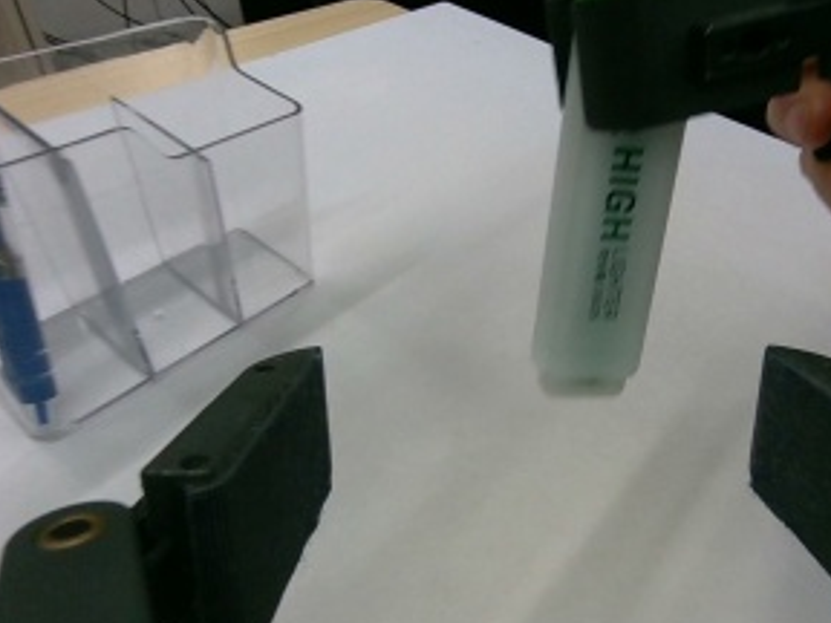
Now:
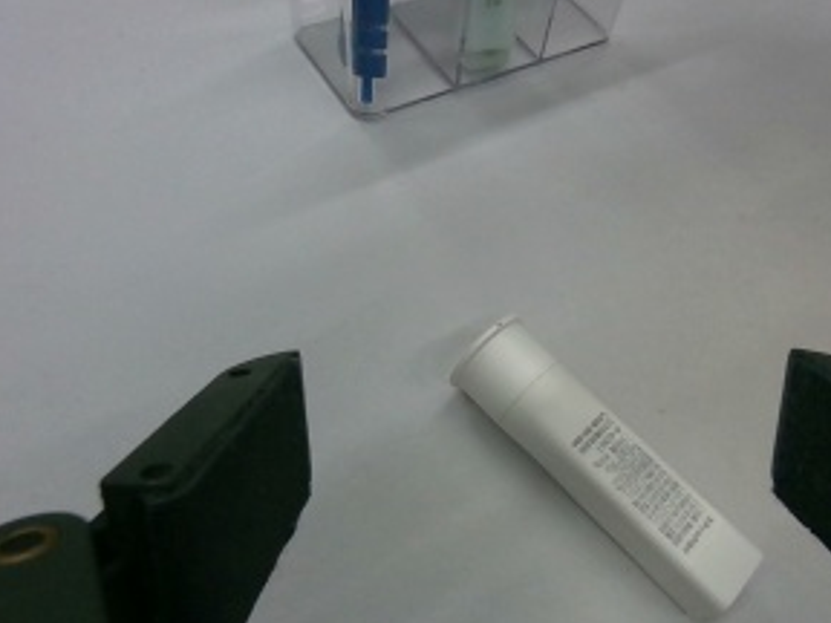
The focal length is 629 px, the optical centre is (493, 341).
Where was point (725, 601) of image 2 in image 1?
out of view
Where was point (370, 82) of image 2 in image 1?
[44, 404]
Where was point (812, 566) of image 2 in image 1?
out of view
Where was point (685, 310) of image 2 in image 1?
[408, 555]
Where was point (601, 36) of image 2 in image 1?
[305, 280]
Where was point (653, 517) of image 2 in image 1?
out of view
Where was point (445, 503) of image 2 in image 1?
out of view
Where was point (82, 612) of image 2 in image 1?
on the gripper
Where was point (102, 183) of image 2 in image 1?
out of view
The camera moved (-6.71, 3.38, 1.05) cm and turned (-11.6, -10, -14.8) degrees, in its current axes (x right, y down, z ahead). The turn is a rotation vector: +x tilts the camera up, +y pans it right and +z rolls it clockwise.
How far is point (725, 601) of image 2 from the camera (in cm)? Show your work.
In image 1: out of view, so can't triangulate
Depth ≈ 14.5 cm
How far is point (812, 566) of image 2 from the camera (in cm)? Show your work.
In image 1: out of view, so can't triangulate
Depth ≈ 17.2 cm
